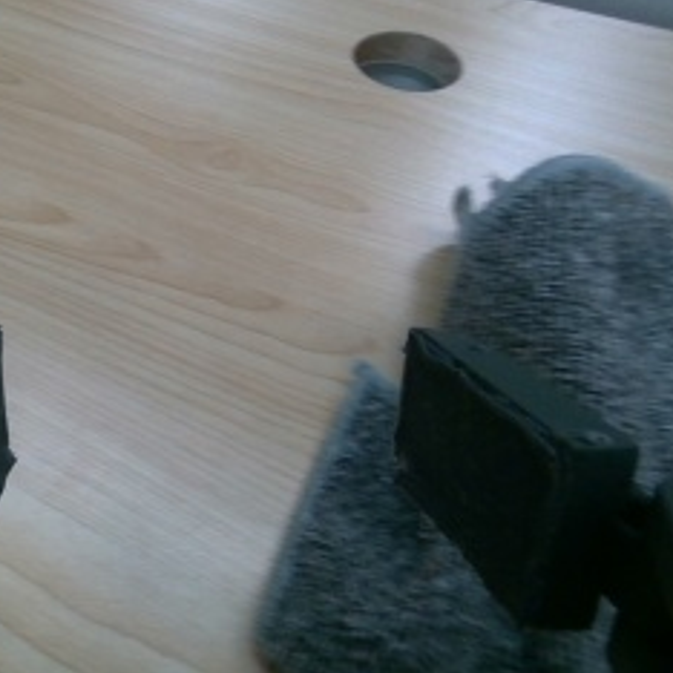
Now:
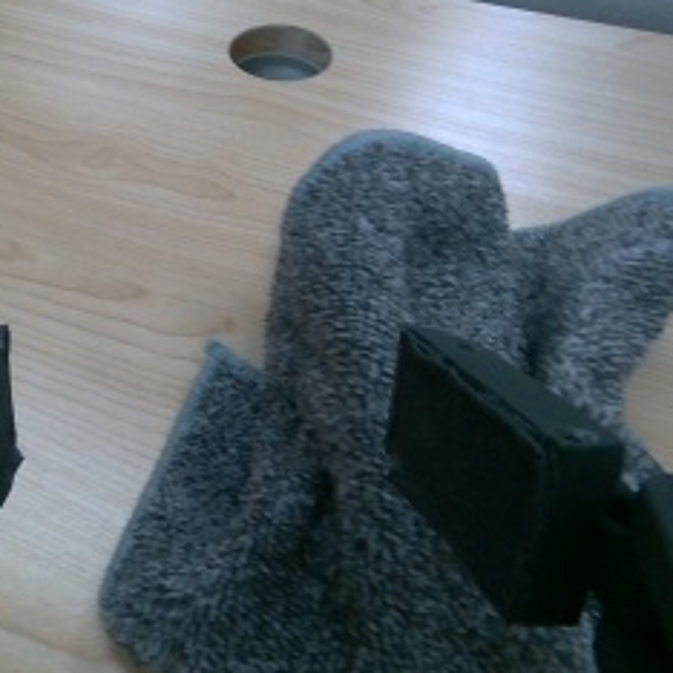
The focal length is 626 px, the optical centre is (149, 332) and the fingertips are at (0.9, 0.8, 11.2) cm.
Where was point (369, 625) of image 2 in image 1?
out of view
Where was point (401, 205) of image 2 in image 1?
[612, 238]
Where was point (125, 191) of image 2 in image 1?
[253, 196]
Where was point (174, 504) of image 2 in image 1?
[337, 533]
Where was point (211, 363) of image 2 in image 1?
[361, 385]
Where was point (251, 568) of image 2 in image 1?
[452, 615]
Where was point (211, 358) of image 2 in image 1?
[360, 379]
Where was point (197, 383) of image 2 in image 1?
[345, 405]
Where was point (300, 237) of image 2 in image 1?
[492, 264]
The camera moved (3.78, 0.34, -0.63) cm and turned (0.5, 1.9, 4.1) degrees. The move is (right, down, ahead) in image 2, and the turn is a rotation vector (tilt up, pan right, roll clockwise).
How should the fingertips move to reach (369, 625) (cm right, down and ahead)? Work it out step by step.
Same point in image 1: out of view, so can't triangulate
Estimated depth ~ 12.3 cm
Right of the camera = (x - centre x) * depth / focal length = (369 - 149) * 12.3 / 626 = 4.3 cm
Down from the camera = (y - centre y) * depth / focal length = (625 - 332) * 12.3 / 626 = 5.8 cm
Offset = (right, down, depth) - fingertips = (4.3, 5.8, 12.3) - (0.9, 0.8, 11.2) = (3.4, 5.0, 1.1) cm
Is that point where the fingertips would close? no
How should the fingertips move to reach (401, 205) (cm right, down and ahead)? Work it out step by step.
Same point in image 1: (612, 238)
Lens distortion: small
With the camera's turn undone = (612, 238) rotated by (-0.5, -1.9, -4.1) degrees = (573, 214)
Parallax in x = 573 - 401 = 172 px
Pixels from centre = 573 - 149 = 424 px
Depth = (focal length * move right - pixels from centre * move ahead) / parallax = (626 * 3.78 - 424 * (-0.63)) / 172 = (2366.28 - (-267.12)) / 172 = 2633.4 / 172 = 15.3 cm
Right of the camera = (x - centre x) * depth / focal length = (401 - 149) * 15.3 / 626 = 6.2 cm
Down from the camera = (y - centre y) * depth / focal length = (205 - 332) * 15.3 / 626 = -3.1 cm
Offset = (right, down, depth) - fingertips = (6.2, -3.1, 15.3) - (0.9, 0.8, 11.2) = (5.3, -3.9, 4.1) cm
Is that point where the fingertips would close? no
